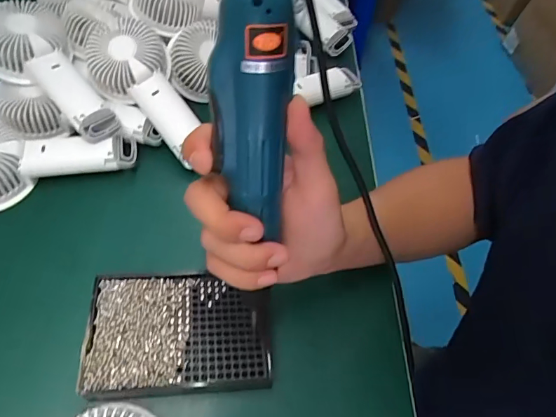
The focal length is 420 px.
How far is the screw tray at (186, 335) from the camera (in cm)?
32.5
